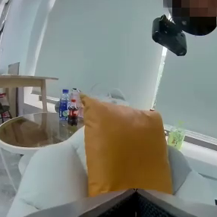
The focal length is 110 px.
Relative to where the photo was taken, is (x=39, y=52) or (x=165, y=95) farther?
(x=39, y=52)

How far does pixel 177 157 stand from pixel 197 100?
468 millimetres

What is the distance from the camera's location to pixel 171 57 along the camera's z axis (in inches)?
30.01

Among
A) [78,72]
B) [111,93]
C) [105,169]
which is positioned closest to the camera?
[105,169]

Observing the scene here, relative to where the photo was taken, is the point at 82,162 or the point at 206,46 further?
the point at 206,46

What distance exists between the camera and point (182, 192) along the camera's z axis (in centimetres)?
38.7

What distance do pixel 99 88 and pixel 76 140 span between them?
0.81 meters

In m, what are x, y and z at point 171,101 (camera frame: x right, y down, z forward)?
(0.463, -0.068, 0.785)

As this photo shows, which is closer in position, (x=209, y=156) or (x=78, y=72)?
(x=209, y=156)

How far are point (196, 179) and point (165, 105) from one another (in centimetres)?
56.7

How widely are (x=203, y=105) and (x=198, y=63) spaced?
306mm

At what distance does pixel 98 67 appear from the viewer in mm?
1132

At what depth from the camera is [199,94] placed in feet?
2.21

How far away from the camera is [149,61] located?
87.6 centimetres

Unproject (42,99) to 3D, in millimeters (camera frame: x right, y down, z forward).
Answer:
(-651, -101, 1121)

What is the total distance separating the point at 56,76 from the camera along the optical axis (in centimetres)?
145.2

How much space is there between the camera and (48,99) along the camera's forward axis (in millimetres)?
1636

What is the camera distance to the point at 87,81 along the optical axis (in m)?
1.21

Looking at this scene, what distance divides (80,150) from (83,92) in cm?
95.9

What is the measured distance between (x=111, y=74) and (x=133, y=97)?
0.987 ft

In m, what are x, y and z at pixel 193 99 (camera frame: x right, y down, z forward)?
(0.609, -0.093, 0.697)

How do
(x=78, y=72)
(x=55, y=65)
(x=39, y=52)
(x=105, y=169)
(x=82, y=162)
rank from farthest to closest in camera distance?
(x=39, y=52)
(x=55, y=65)
(x=78, y=72)
(x=82, y=162)
(x=105, y=169)

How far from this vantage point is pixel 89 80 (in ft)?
3.94
